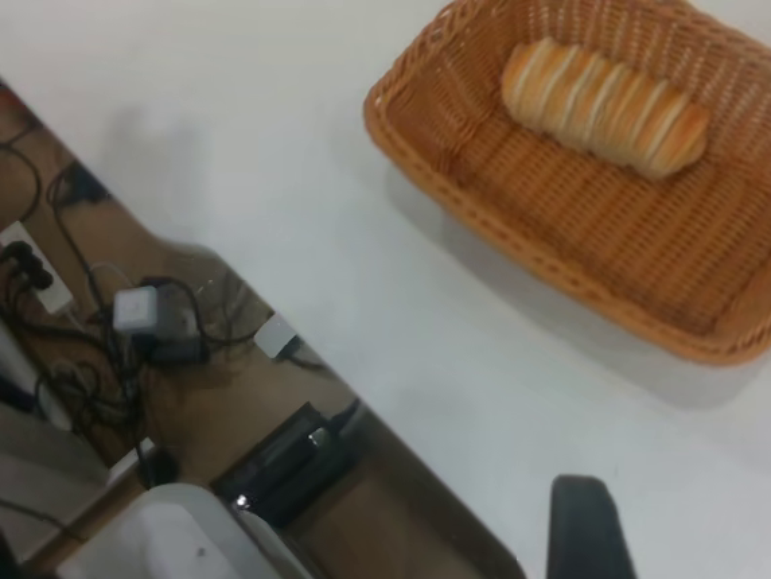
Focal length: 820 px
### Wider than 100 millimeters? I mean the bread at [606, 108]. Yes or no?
no

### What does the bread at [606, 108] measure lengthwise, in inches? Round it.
6

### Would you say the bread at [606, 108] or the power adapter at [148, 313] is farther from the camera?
power adapter

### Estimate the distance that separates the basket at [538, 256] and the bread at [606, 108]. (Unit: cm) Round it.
13

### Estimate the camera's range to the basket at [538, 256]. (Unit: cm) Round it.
48

